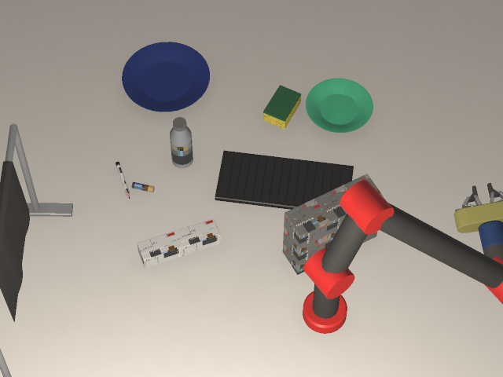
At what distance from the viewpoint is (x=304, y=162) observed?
2840 mm

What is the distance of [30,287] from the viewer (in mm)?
2687

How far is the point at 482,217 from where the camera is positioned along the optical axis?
262.4cm

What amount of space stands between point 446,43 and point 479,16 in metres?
0.123

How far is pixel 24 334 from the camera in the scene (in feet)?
8.623

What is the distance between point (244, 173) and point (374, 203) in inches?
21.72

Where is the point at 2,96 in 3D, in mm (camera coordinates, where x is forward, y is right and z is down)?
(2959, -592, -218)

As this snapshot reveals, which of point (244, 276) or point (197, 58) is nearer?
point (244, 276)

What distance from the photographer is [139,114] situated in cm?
293.3

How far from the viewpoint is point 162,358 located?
259.9 cm

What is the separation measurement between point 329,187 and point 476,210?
1.149 ft

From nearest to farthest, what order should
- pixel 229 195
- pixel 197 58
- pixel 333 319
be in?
pixel 333 319
pixel 229 195
pixel 197 58

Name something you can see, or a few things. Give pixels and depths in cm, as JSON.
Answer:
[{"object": "plate", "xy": [339, 105], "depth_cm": 294.2}]

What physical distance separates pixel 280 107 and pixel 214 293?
1.608ft

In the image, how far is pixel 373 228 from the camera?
236.2 centimetres

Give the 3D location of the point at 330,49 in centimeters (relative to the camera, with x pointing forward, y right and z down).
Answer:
(303.8, 19.3, -34.1)

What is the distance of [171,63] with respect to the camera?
3.009 meters

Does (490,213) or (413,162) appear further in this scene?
(413,162)
